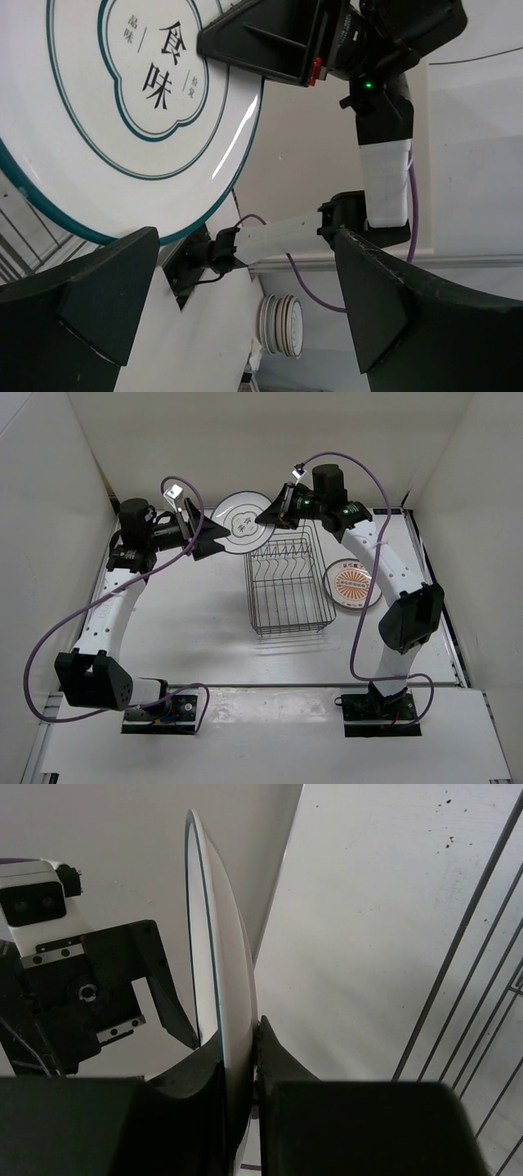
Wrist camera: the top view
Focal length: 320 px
**The gripper must shift which way to line up with the plate at pixel (122, 98), left or right?**
Left, that's it.

**Tell me whether the jaws would still fall short of the plate at pixel (122, 98) once pushed 20 mm along their axis. Return a boolean.**
true

